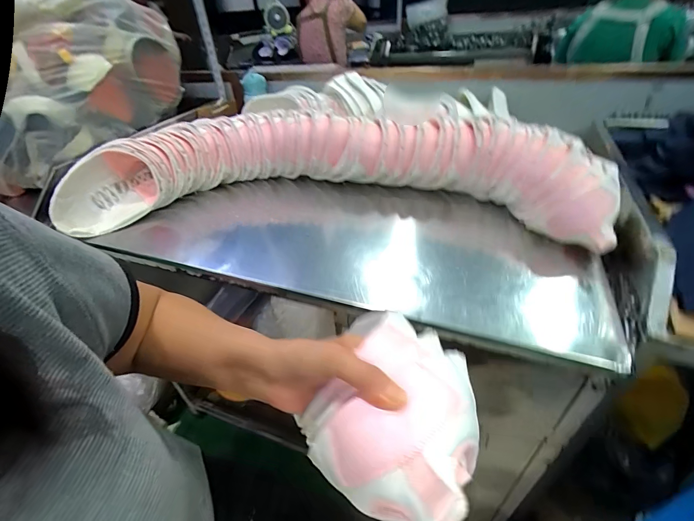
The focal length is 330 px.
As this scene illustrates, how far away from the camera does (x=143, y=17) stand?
94.8cm

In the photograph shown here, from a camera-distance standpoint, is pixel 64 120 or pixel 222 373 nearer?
pixel 222 373

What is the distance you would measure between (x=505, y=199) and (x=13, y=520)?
0.711 metres

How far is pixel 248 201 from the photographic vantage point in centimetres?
85.1

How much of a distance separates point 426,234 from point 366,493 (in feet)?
1.827

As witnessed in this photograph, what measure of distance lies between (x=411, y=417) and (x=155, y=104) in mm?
1203

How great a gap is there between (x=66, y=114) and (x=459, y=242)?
90.0cm

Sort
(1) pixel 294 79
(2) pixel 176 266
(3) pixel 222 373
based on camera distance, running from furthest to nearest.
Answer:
(1) pixel 294 79
(2) pixel 176 266
(3) pixel 222 373

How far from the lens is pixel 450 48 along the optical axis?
7.937 ft

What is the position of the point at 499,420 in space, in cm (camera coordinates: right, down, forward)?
(25.0, 26.1, 54.4)

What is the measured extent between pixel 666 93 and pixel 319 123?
82.8 centimetres

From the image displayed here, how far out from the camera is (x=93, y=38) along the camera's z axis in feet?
2.446

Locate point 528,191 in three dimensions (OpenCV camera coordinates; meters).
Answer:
(0.316, -0.121, 0.579)

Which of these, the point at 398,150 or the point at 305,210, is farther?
the point at 305,210

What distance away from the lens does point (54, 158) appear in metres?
0.732

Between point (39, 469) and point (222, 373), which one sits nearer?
point (39, 469)

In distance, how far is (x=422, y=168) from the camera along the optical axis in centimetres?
69.5

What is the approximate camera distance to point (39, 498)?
0.556 feet

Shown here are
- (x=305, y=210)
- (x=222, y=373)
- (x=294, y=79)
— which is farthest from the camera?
(x=294, y=79)

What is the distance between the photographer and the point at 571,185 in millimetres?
533

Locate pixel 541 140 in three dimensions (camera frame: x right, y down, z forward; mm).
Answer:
(354, -217, 605)

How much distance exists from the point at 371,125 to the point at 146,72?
0.768 metres

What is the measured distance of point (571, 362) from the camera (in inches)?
16.32
